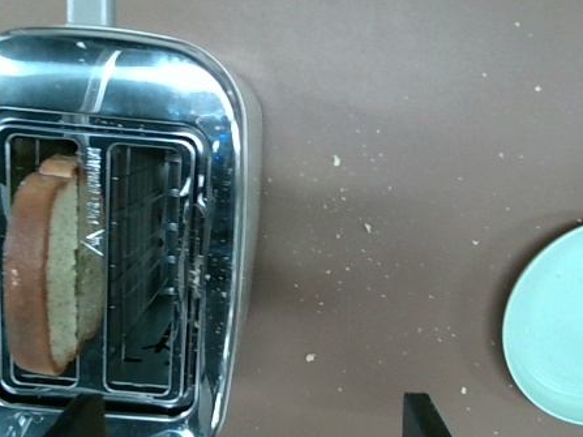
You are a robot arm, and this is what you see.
Determine whether the toaster at column 159, row 125 or the bread slice at column 50, row 324 is closer to the gripper's fingertip.
Answer: The bread slice
